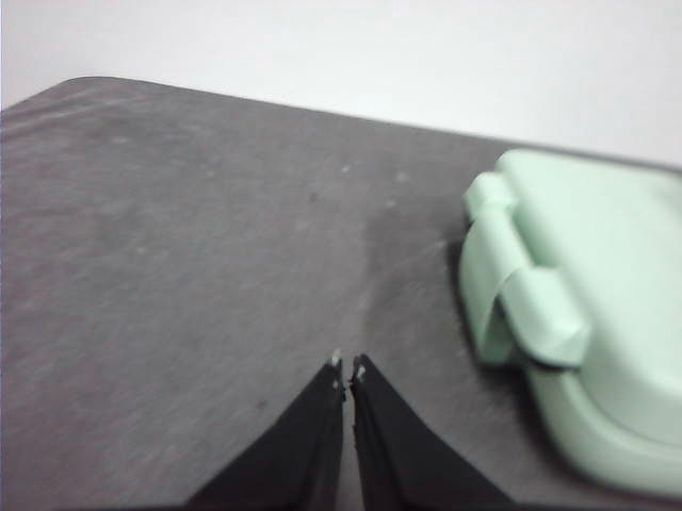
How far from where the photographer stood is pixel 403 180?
1.756ft

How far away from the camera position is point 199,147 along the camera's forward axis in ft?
1.723

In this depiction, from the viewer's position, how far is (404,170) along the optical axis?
55.6 cm

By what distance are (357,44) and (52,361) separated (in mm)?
542

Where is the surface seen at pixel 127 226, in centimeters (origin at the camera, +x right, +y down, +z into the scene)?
(-17.2, -2.3, 37.7)

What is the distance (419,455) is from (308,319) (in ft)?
0.804

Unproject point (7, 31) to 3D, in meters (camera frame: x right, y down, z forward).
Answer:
(-0.454, -0.300, 0.641)

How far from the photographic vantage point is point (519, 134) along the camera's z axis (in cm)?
71.2

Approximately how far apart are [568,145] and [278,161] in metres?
0.449

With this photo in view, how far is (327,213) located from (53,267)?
0.219 m

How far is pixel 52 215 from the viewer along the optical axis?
37.4 cm

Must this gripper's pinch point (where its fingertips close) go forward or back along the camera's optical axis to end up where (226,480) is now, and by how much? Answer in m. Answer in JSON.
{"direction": "back", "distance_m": 0.051}

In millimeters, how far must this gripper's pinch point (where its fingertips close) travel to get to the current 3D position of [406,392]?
167

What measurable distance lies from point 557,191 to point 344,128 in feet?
1.241

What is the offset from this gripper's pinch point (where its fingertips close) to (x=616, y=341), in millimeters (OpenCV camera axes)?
(116, 8, 91)

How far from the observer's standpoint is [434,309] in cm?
34.7

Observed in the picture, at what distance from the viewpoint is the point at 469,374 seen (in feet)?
0.980

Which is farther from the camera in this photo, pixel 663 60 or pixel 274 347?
pixel 663 60

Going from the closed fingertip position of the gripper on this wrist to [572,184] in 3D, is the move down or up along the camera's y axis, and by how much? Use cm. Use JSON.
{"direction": "up", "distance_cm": 8.0}

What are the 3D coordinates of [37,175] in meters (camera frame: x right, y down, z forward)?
(-0.269, -0.070, 0.420)

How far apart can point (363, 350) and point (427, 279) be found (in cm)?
10.0

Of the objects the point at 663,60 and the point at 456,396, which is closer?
the point at 456,396

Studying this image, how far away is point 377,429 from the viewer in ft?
0.280

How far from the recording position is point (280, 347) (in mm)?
293

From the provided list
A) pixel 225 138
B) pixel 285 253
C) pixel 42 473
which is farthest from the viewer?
pixel 225 138

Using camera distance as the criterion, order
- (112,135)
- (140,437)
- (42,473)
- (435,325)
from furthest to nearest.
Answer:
(112,135), (435,325), (140,437), (42,473)

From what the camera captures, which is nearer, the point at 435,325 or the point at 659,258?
the point at 659,258
